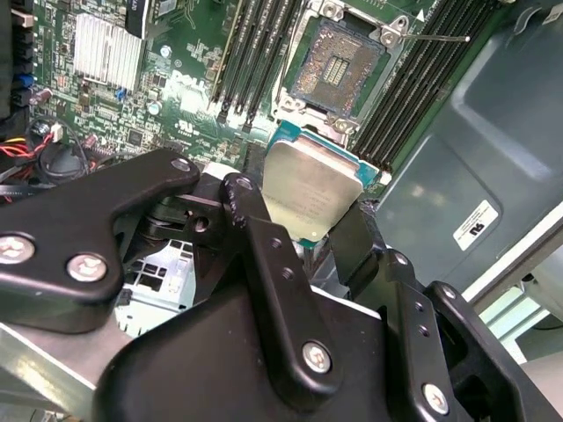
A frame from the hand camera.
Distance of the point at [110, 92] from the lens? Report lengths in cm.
About 27.0 centimetres.
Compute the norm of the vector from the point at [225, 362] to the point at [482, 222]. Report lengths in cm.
About 19.1 centimetres.
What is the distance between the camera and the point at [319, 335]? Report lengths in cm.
About 6.7 centimetres.
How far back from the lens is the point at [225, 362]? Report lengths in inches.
About 2.4 inches.
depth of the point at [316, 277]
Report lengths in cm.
About 39.3 centimetres.
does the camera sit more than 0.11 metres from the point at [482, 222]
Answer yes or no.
Yes.
